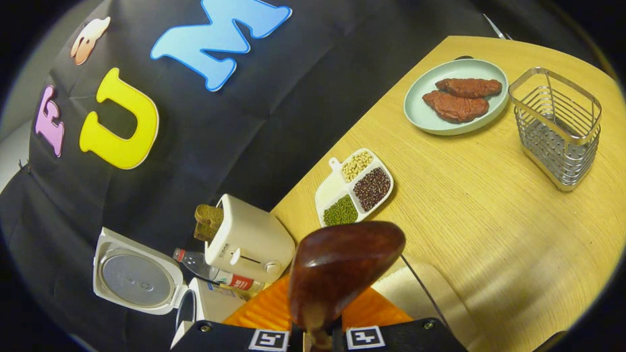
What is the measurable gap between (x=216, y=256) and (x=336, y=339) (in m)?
0.321

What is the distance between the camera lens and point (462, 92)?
270 mm

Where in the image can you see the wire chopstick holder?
(556, 125)

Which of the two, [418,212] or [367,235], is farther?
[418,212]

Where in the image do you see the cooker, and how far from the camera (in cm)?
(205, 301), 28.1 cm

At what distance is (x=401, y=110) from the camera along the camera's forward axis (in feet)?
1.411

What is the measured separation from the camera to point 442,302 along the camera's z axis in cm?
16.1

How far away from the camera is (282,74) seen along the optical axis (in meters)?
0.522

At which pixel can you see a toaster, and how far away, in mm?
(249,244), 337 mm

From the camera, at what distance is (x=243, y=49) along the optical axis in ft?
1.560

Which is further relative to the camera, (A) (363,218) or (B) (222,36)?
(B) (222,36)

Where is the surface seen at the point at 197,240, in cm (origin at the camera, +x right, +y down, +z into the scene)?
(-42.8, 26.6, 68.6)

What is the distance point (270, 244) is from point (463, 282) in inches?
12.16

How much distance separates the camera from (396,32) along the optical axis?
471 mm

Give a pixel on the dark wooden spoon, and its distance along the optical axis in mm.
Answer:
(346, 261), 59 mm

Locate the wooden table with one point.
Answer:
(521,203)

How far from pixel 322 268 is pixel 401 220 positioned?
26.4 centimetres

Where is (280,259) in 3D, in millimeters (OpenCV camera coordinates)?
(-60, 176, 373)

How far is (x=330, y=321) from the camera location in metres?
0.073

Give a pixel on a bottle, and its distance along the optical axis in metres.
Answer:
[215,274], 0.361 metres

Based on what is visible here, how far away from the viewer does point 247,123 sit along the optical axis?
22.40 inches

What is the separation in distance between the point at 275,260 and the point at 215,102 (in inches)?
18.99

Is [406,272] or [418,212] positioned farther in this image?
[418,212]
